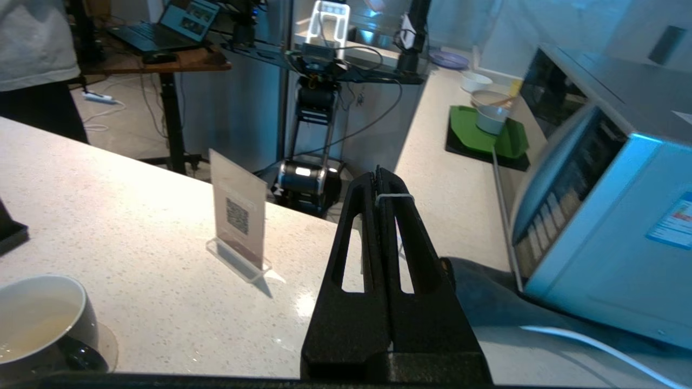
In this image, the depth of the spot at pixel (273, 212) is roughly 59.8 cm.
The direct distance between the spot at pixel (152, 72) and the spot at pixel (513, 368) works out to 130.0 cm.
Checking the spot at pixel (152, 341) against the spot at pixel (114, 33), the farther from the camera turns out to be the spot at pixel (114, 33).
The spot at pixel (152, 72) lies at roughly 117.0 cm from the camera.
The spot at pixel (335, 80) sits 133.3 cm from the camera.
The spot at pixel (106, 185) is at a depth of 59.5 cm.
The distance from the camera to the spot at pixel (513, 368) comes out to 42.5 cm.
